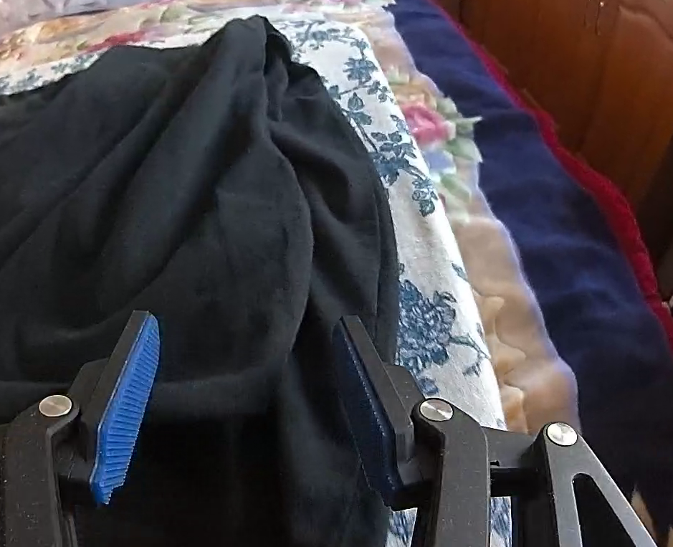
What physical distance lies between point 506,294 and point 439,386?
1.198 feet

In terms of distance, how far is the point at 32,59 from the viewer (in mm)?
911

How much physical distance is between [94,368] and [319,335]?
75mm

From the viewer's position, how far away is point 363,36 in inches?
12.12

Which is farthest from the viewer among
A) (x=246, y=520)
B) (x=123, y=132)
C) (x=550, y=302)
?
(x=550, y=302)

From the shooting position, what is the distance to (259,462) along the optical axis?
0.402 ft

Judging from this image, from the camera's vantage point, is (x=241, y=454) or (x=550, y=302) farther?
(x=550, y=302)

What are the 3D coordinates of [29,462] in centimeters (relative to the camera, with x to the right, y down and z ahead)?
(-4.9, 3.4, 5.6)

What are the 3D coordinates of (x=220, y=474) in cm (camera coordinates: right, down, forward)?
(-3.2, 6.1, 12.0)

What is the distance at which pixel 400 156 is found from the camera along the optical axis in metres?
0.214

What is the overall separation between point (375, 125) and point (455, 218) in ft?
1.130

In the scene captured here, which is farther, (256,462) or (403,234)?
(403,234)

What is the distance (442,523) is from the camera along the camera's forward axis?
0.059m

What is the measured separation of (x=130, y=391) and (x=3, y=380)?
8.1 cm

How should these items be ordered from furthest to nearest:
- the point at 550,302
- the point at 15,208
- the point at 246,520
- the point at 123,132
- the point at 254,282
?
the point at 550,302
the point at 123,132
the point at 15,208
the point at 254,282
the point at 246,520

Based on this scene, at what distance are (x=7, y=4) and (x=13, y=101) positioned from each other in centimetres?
206.2

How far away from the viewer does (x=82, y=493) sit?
0.061 m

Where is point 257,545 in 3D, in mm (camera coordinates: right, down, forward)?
(-18, 79, 108)

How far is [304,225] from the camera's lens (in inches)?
6.45

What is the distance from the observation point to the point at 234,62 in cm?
20.4

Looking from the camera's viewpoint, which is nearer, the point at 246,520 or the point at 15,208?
the point at 246,520

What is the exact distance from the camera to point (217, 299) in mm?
142

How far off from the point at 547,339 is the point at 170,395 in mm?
420
